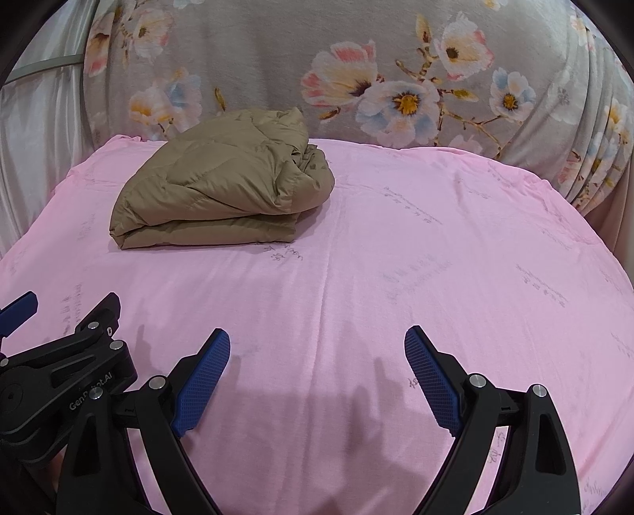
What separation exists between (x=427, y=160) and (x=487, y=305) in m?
0.453

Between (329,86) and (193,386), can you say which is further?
(329,86)

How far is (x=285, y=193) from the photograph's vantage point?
0.206 m

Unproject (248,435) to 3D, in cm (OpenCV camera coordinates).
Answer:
(-3.9, 9.5, 10.9)

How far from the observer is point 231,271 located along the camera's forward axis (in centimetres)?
21.3

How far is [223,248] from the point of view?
0.790ft

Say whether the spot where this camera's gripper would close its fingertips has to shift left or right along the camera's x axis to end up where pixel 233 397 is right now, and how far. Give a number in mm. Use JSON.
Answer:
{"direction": "left", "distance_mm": 53}

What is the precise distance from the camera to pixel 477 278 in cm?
21.9

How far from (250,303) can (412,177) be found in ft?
1.265

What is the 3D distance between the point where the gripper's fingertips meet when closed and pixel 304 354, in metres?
0.034

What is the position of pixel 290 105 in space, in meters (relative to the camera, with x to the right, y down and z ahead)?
(-0.068, -0.383, 0.496)

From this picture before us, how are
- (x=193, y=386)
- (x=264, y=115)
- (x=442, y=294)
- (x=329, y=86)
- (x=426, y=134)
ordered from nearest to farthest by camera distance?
(x=193, y=386)
(x=442, y=294)
(x=264, y=115)
(x=329, y=86)
(x=426, y=134)

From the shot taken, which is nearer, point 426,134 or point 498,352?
point 498,352

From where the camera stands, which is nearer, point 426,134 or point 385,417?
point 385,417

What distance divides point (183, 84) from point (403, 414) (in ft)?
2.437

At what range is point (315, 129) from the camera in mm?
545

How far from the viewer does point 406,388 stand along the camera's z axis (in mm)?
135

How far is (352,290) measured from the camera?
202 mm

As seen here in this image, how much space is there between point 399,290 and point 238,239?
0.163 m

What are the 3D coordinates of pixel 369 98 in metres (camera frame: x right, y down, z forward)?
(0.119, -0.395, 0.474)

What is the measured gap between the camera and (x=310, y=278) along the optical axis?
21.2cm

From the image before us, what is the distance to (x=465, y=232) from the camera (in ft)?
0.957

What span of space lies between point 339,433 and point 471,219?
0.350 m

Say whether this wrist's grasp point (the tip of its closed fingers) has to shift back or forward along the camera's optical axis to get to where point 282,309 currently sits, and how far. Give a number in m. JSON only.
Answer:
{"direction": "forward", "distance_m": 0.054}

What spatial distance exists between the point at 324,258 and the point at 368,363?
11.4cm

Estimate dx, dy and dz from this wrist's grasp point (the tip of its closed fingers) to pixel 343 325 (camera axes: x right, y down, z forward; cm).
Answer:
(1.7, 0.6, 4.4)

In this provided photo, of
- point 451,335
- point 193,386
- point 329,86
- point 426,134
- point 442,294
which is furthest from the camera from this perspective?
point 426,134
